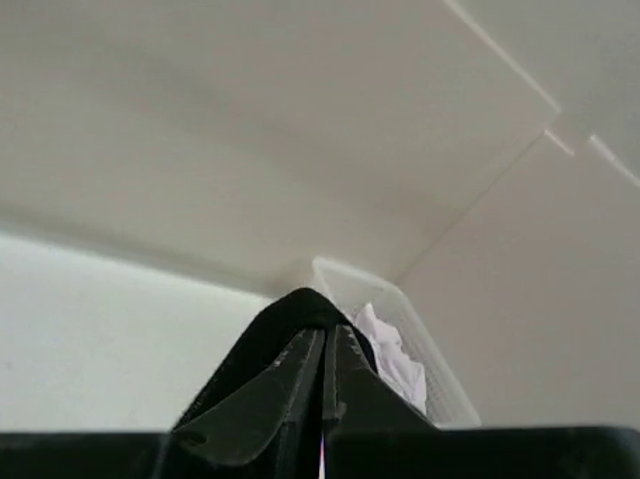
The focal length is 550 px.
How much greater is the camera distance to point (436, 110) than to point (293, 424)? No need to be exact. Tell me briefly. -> by 30 in
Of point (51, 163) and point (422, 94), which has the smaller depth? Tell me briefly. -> Point (51, 163) is closer to the camera.
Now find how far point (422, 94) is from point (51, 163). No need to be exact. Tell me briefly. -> Roughly 20 in in a straight line.
